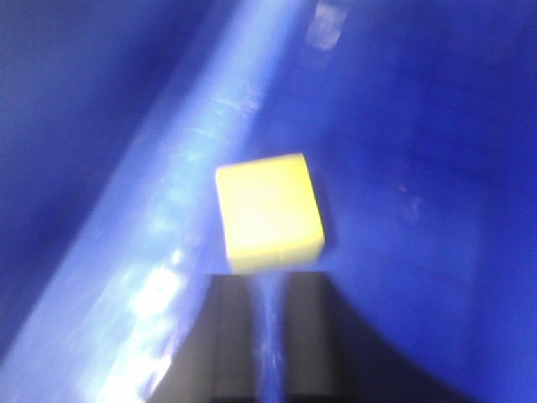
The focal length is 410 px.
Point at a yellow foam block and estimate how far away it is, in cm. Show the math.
Position in the image: (271, 218)
Edge pixels: (259, 159), (279, 265)
Apparent span = sqrt((279 - 259)**2 + (265 - 159)**2) = 108 px
Actual span ~ 7.2 cm
Distance = focal length * actual span / apparent span = 410 * 7.2 / 108 = 27.3 cm
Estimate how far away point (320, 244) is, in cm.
26.5
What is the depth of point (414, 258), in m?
0.312
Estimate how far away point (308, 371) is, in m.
0.072
